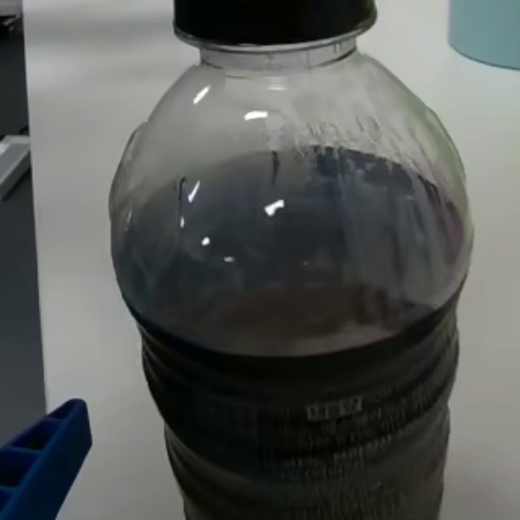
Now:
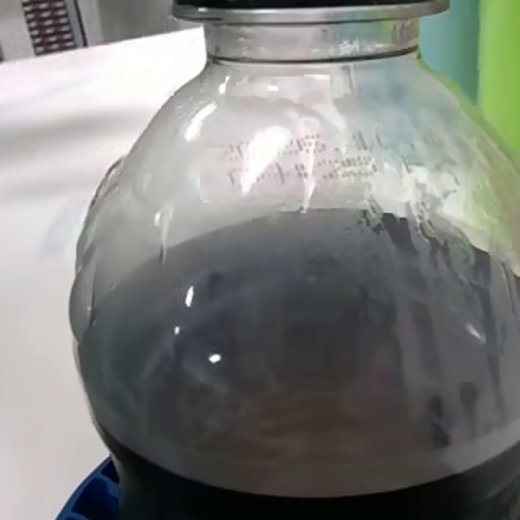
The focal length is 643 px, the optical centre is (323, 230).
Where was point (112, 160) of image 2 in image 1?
hidden
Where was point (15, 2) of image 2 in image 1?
out of view
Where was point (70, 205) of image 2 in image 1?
hidden
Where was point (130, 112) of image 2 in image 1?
hidden
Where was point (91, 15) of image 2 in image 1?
out of view
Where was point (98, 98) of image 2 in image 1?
out of view
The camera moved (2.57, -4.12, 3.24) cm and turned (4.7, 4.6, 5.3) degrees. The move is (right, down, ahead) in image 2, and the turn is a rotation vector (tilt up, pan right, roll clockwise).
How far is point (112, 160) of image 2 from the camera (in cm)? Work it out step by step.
Match in image 1: hidden, so can't triangulate
Depth ≈ 53.7 cm
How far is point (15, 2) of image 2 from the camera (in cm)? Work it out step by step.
Match in image 1: out of view, so can't triangulate
Depth ≈ 149.2 cm
